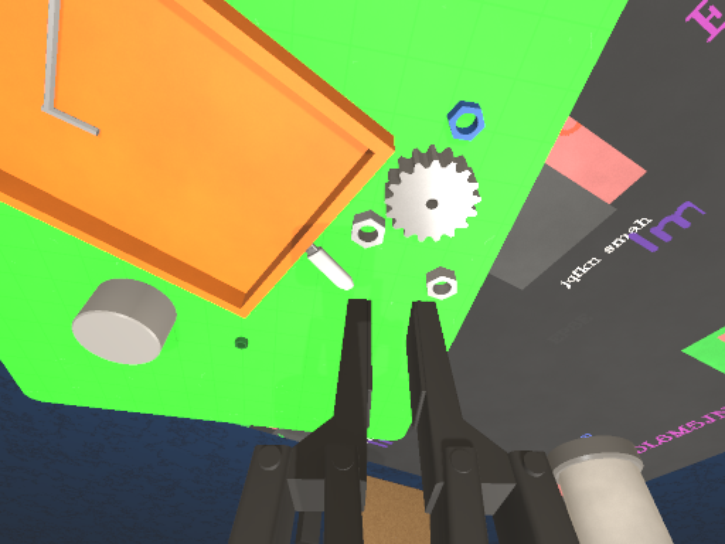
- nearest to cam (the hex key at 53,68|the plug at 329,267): The hex key
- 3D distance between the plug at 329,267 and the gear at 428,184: 8.9 centimeters
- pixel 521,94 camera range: 19.9 centimeters
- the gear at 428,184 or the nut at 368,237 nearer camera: The gear
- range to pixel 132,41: 18.6 centimeters
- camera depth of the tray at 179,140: 21.7 centimeters
